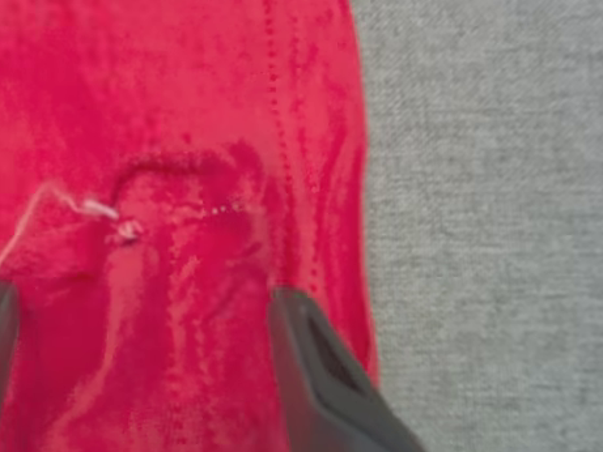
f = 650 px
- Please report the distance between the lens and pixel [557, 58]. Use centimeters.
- It's 13 cm away.
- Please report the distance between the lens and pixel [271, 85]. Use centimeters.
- It's 12 cm away.
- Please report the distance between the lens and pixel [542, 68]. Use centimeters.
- It's 13 cm away.
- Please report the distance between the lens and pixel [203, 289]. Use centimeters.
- It's 11 cm away.
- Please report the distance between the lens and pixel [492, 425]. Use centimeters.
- It's 12 cm away.
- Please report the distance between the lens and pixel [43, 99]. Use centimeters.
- It's 12 cm away.
